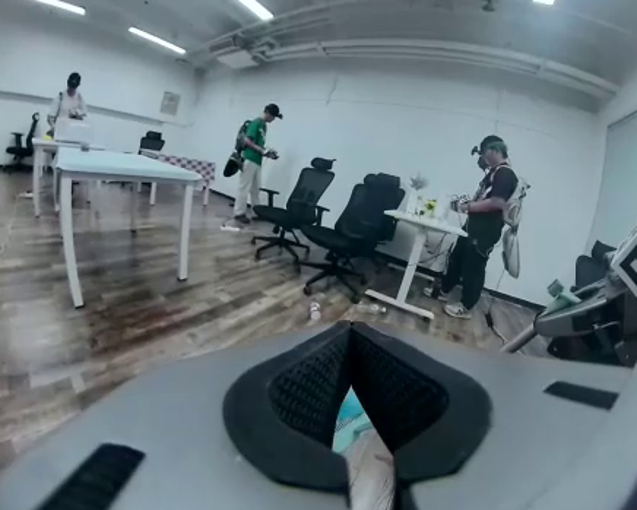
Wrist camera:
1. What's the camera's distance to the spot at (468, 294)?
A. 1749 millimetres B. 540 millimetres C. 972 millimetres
A.
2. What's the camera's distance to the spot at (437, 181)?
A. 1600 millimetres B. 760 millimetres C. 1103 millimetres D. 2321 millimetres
D.
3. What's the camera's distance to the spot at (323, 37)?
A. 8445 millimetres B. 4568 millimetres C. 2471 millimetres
C.
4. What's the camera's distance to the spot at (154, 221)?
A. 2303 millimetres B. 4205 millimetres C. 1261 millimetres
A.
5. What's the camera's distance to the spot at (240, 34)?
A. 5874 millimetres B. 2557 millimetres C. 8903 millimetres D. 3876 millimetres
B.
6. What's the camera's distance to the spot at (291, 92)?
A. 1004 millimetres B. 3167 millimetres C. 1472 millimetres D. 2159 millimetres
B.
